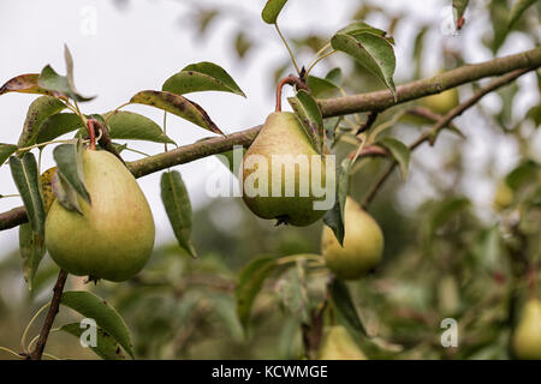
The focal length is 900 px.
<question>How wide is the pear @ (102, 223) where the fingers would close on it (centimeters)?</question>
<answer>roughly 7.4 cm</answer>
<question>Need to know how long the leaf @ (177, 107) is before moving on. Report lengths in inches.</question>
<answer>That's around 2.4 in.</answer>
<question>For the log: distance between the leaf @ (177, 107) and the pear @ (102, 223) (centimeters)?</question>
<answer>Around 9.6 cm.</answer>
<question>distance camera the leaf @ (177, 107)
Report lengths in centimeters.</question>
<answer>I'd estimate 58.5 cm.</answer>
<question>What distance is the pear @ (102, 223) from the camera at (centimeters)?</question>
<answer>The pear @ (102, 223) sits about 53.7 cm away.</answer>
